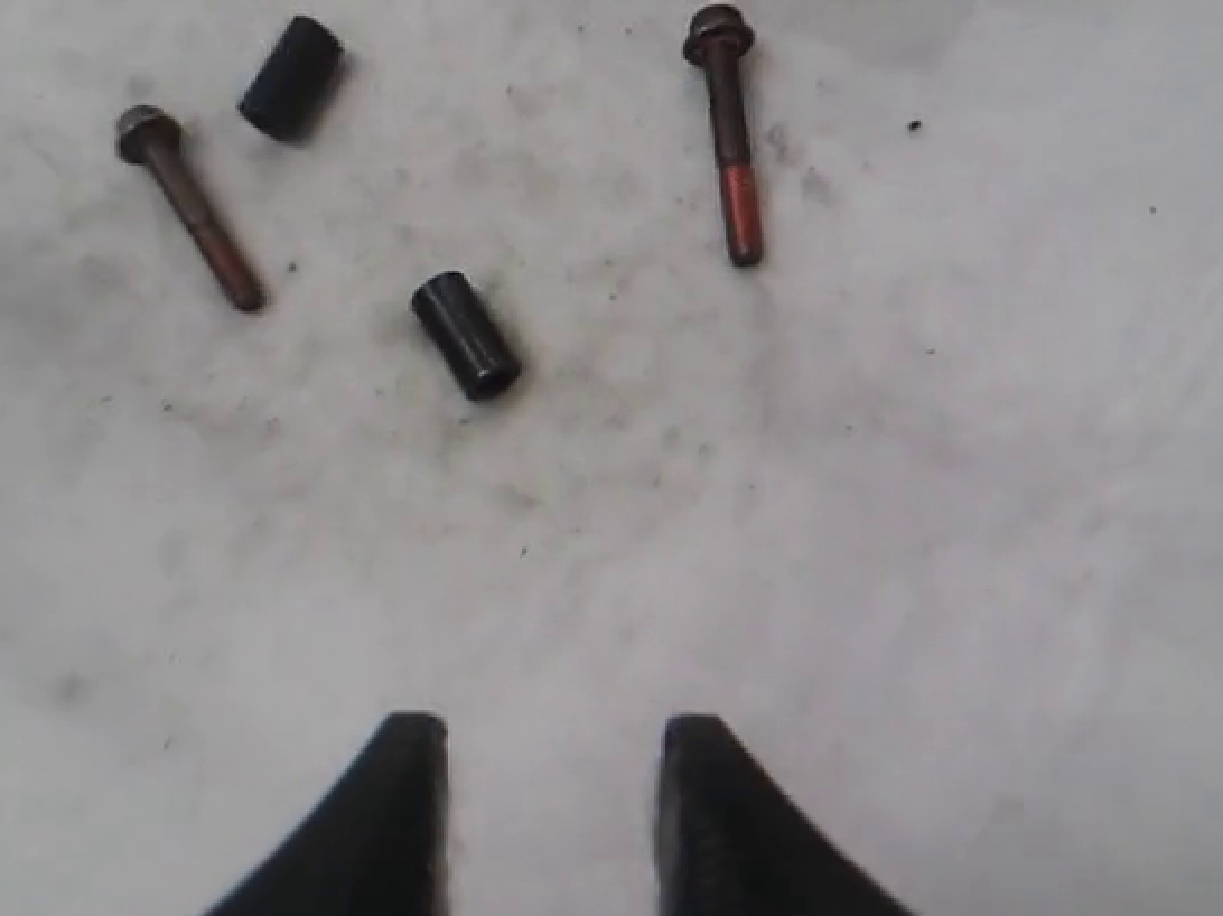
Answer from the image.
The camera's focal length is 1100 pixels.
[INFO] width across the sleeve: 1.7cm.
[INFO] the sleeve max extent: 3.8cm.
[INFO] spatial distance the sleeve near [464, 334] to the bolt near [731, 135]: 9.4cm.
